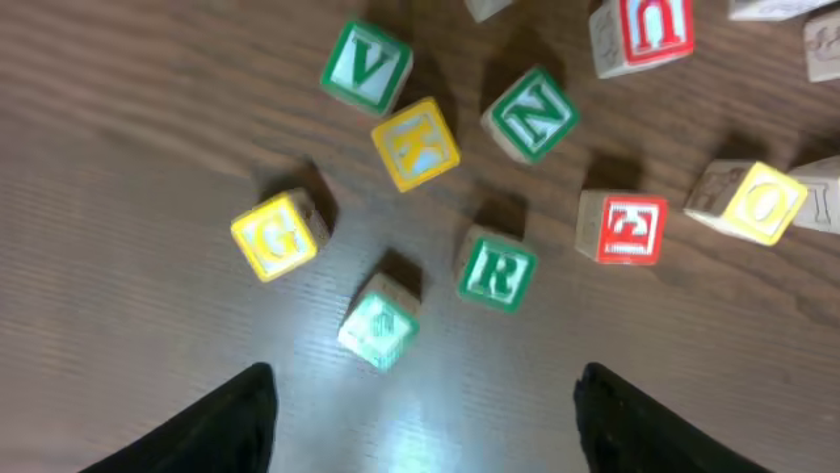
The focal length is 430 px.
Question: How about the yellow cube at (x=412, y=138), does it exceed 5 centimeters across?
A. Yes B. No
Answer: B. No

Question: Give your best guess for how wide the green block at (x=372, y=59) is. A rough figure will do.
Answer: 3 centimeters

